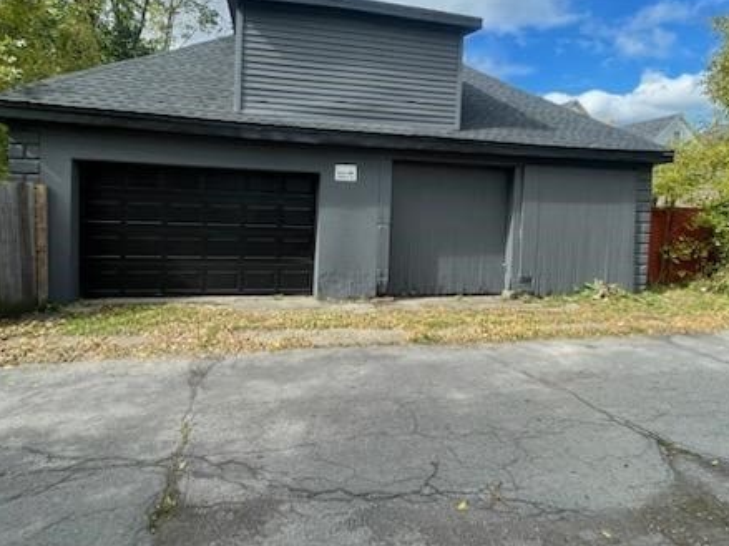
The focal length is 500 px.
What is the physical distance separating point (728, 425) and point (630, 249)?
5.95 metres

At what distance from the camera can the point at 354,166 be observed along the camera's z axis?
305 inches

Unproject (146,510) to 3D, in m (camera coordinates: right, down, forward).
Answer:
(-1.09, 1.17, 2.55)

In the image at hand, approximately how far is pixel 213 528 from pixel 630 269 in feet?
29.2

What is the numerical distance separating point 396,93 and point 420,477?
671cm

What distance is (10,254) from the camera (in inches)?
235

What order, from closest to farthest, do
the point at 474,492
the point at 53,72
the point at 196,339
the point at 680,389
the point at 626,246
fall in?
the point at 474,492, the point at 680,389, the point at 196,339, the point at 626,246, the point at 53,72

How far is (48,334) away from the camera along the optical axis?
17.9 ft

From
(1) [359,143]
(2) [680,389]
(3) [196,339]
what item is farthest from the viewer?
(1) [359,143]

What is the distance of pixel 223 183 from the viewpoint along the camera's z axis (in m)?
7.50

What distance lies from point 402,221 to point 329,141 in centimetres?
185

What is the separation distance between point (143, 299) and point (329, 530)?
5.78 meters

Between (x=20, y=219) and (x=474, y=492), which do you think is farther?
(x=20, y=219)

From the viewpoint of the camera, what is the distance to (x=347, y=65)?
795cm

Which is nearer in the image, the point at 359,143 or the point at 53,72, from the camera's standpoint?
the point at 359,143

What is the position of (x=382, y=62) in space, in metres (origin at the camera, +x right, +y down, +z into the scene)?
(0.30, -3.57, 8.09)

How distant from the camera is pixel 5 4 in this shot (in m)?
11.3

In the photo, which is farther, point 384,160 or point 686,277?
point 686,277

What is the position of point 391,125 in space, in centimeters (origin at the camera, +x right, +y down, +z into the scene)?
(43, -247, 807)

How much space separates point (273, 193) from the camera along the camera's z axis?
7749mm

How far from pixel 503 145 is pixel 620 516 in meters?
6.44

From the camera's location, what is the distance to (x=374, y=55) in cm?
804

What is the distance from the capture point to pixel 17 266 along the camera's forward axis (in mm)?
6058
